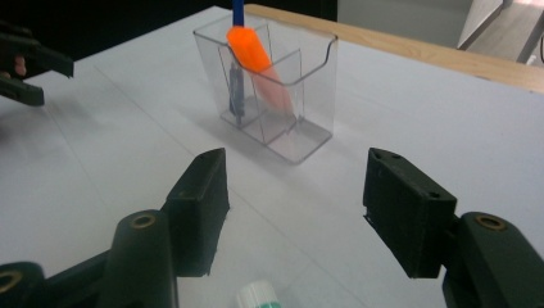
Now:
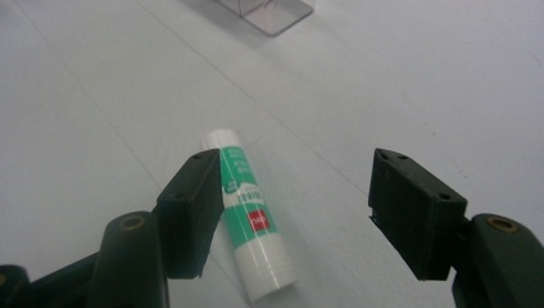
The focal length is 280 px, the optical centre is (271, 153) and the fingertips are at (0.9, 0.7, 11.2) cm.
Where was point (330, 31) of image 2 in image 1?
[351, 155]
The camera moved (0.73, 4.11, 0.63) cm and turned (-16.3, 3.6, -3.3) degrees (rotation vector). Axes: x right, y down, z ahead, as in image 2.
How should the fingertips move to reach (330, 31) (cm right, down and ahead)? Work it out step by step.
Match in image 1: (351, 155)
Lens distortion: small
With the camera's turn undone = (351, 155) rotated by (16.3, -3.6, 3.3) degrees = (337, 78)
Disparity in y = 78 - 31 = 47 px
Pixels from centre = 78 - 153 = -75 px
Depth = (focal length × move down - pixels from centre × move ahead) / disparity = (280 × 4.11 - (-75) × 0.63) / 47 = (1150.8 - (-47.25)) / 47 = 1198.05 / 47 = 25.5 cm
Right of the camera = (x - centre x) × depth / focal length = (330 - 271) × 25.5 / 280 = 5.4 cm
Down from the camera = (y - centre y) × depth / focal length = (31 - 153) × 25.5 / 280 = -11.1 cm
From the fingertips = (right, down, depth) - fingertips = (5.4, -11.1, 25.5) - (0.9, 0.7, 11.2) = (4.5, -11.8, 14.3) cm
Would closing now pinch that exact spot? no
